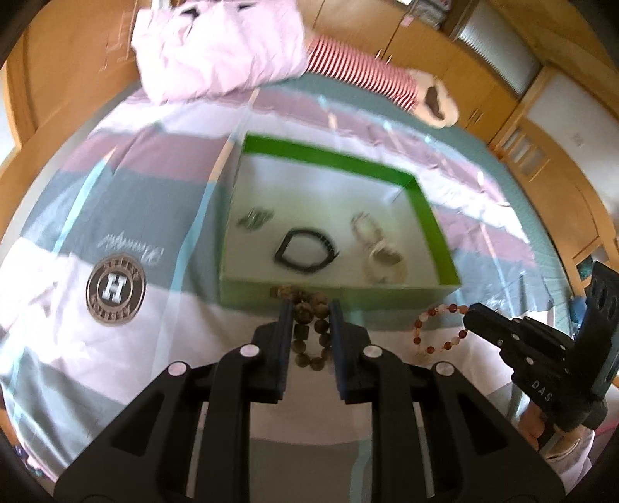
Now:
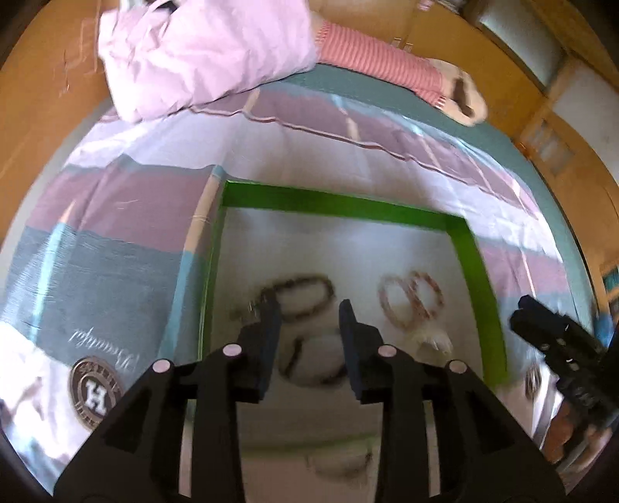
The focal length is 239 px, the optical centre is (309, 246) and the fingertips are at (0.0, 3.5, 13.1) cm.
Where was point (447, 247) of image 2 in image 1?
[404, 200]
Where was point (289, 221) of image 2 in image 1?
[287, 167]
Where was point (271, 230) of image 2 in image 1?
[273, 174]
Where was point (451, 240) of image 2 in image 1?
[406, 195]
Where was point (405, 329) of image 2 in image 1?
[369, 246]
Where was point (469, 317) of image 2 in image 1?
[423, 250]
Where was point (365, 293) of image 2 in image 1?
[340, 221]
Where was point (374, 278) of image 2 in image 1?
[348, 213]
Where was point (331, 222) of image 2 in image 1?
[318, 171]
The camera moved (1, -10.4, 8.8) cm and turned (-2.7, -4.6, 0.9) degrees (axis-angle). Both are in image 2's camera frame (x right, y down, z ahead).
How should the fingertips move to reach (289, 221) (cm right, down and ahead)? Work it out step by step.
Match in image 1: (287, 167)
Lens distortion: too large to triangulate
Depth by eye ≈ 23.6 cm
Right of the camera = (x - centre x) * depth / focal length = (289 - 309) * 23.6 / 239 = -2.0 cm
Down from the camera = (y - centre y) * depth / focal length = (221 - 246) * 23.6 / 239 = -2.5 cm
Offset = (right, down, depth) - fingertips = (-2.0, -2.5, 23.6) - (0.0, 3.5, 13.1) = (-2.0, -6.0, 10.5) cm
Is that point where the fingertips would close? no
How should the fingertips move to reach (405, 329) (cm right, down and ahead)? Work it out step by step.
Match in image 1: (369, 246)
Lens distortion: too large to triangulate
Depth by eye ≈ 23.2 cm
Right of the camera ≈ 10.4 cm
Down from the camera ≈ 9.0 cm
Offset = (right, down, depth) - fingertips = (10.4, 9.0, 23.2) - (0.0, 3.5, 13.1) = (10.4, 5.5, 10.1) cm
Is that point where the fingertips would close? no
